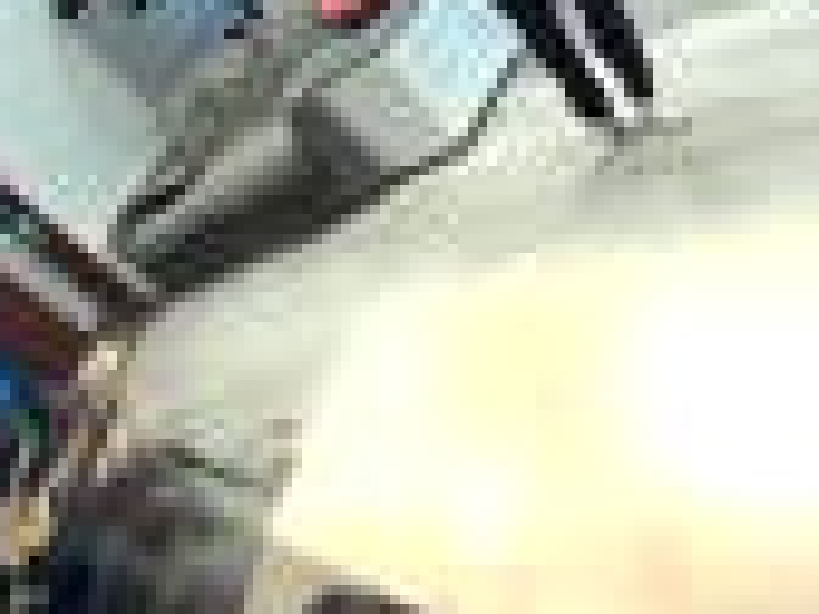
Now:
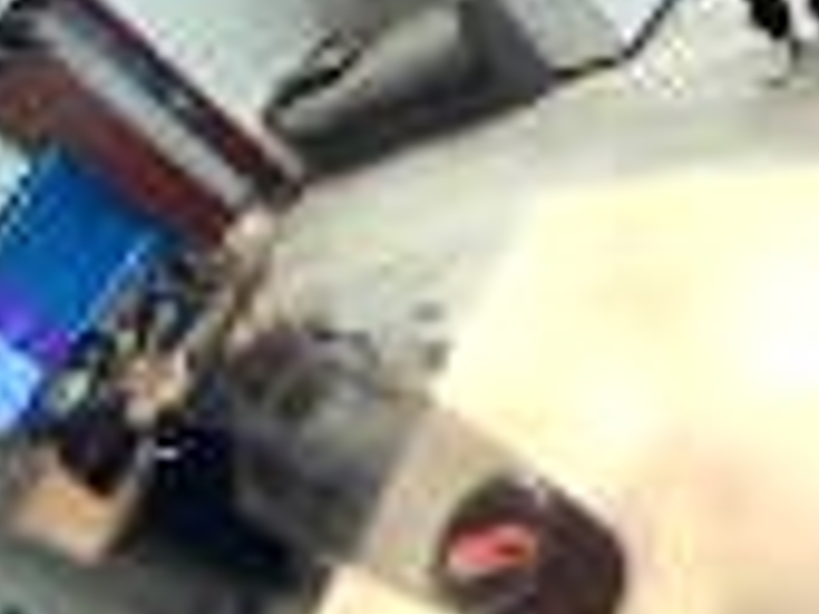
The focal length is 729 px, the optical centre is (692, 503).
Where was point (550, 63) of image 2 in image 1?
[383, 166]
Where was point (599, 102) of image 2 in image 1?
[432, 200]
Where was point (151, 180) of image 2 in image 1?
[4, 310]
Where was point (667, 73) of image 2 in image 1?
[496, 165]
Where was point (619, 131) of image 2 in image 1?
[453, 228]
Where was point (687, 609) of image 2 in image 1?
out of view
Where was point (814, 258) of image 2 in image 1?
[608, 349]
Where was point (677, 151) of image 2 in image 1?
[509, 241]
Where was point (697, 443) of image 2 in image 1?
[518, 534]
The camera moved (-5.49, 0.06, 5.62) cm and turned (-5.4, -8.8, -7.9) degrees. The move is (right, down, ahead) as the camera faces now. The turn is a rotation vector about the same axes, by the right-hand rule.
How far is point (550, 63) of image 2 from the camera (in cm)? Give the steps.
In image 1: (383, 166)
Lens distortion: too large to triangulate
Depth by eye ≈ 268.3 cm
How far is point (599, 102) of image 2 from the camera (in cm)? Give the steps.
In image 1: (432, 200)
Lens distortion: too large to triangulate
Depth by eye ≈ 250.5 cm
